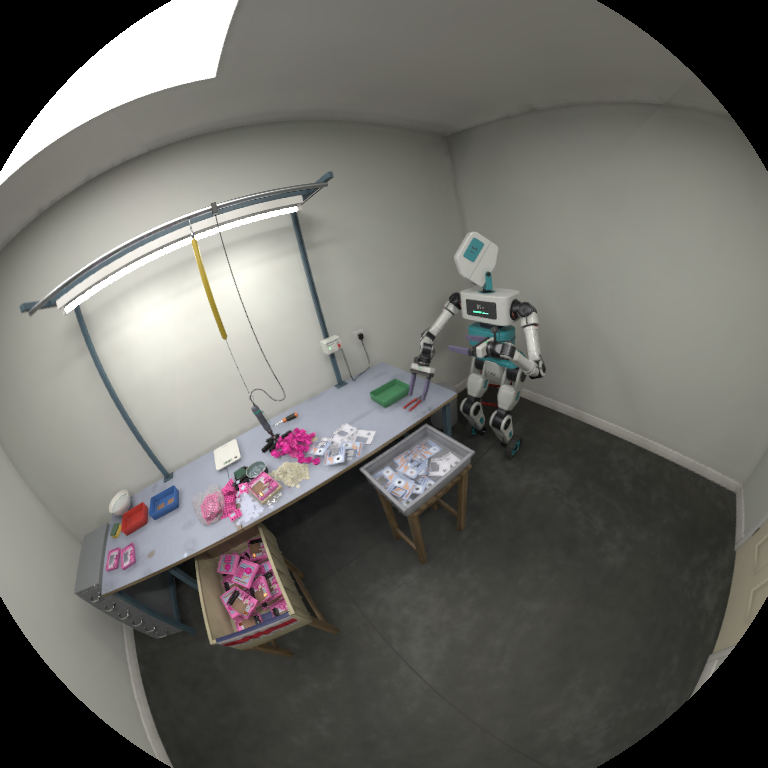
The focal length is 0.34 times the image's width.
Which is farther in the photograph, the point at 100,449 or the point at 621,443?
the point at 621,443

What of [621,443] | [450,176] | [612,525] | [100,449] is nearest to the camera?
[100,449]

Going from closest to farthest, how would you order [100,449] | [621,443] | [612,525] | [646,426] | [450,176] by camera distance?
1. [100,449]
2. [612,525]
3. [646,426]
4. [621,443]
5. [450,176]

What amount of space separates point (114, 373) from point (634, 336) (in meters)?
3.33

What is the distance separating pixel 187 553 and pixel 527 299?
2802 millimetres

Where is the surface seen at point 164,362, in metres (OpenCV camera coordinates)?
(-1.209, -0.118, 1.102)

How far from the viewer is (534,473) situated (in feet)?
5.41

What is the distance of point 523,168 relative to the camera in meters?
1.34

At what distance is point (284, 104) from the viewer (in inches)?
30.89

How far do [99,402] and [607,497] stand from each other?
3.26 m

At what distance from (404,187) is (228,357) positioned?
5.655ft

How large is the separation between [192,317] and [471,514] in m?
2.05

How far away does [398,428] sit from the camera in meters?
1.28

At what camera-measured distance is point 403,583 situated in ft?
3.95

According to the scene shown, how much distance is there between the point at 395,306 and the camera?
6.331 feet

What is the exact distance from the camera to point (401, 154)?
1492 millimetres

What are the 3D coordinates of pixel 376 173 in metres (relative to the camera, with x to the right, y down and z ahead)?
(-0.053, -1.488, 1.456)

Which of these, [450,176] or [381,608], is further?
[450,176]

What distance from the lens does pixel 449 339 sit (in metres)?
2.41

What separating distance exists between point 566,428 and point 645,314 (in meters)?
1.18

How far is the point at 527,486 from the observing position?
5.166 ft

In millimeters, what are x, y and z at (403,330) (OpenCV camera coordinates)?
(153, -421, 2047)

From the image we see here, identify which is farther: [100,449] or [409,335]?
[409,335]
